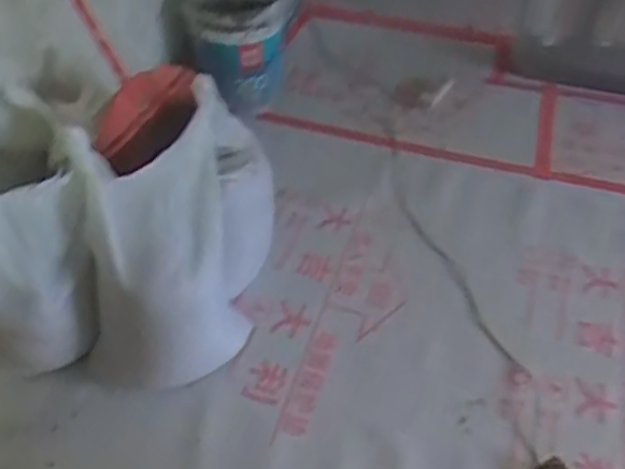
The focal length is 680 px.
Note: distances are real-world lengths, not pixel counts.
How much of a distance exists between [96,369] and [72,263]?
273 mm

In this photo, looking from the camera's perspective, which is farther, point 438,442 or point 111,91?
point 111,91

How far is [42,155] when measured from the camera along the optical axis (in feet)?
4.83

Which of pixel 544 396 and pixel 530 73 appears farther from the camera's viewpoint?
pixel 530 73

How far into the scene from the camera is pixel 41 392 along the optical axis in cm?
144.7

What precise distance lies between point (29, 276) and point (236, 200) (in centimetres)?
43.2

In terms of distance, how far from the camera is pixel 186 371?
4.763 ft

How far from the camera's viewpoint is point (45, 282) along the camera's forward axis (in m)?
1.30

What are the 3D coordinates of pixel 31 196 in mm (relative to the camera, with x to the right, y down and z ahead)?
(-512, -70, 1231)

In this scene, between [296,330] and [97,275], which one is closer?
[97,275]

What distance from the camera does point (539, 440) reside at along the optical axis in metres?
1.44

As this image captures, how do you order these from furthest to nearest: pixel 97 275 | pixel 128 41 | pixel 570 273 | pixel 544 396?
pixel 128 41, pixel 570 273, pixel 544 396, pixel 97 275

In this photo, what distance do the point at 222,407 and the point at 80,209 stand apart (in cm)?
52.8

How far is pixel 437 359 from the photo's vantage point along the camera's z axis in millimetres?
1544

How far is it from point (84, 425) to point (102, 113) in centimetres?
69.0

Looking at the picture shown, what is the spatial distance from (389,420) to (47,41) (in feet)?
3.62

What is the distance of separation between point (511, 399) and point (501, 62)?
0.86 metres

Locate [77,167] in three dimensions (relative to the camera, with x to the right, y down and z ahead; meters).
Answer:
(-0.426, -0.122, 1.227)

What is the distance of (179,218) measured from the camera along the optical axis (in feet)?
4.43

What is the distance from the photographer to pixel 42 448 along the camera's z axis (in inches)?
56.88

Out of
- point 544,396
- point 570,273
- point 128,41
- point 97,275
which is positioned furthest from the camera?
point 128,41

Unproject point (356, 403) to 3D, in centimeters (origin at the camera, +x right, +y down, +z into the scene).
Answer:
(9.7, 37.2, 148.8)

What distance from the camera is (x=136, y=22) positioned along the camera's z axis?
6.393 feet
